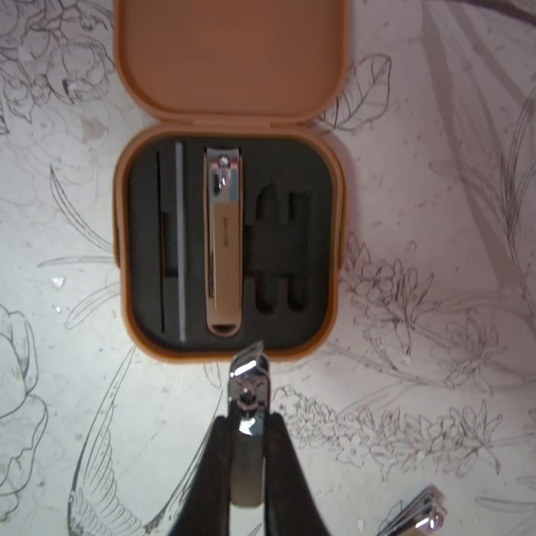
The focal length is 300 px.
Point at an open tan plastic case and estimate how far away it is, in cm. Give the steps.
Position in the image: (232, 60)
Edge pixels: (114, 180), (344, 180)
Size in the image = 344 - 114 = 230 px
True size ≈ 10.6 cm
Distance from the camera = focal length * true size / size in the image = 300 * 10.6 / 230 = 13.8 cm
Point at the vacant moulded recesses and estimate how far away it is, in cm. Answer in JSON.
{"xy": [263, 259], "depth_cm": 15.3}
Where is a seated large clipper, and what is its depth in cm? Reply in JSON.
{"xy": [224, 242], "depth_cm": 14.4}
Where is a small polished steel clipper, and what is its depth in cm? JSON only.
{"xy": [247, 403], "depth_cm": 8.6}
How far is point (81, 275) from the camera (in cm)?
15.9
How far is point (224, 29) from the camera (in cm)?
14.9
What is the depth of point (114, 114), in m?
0.152
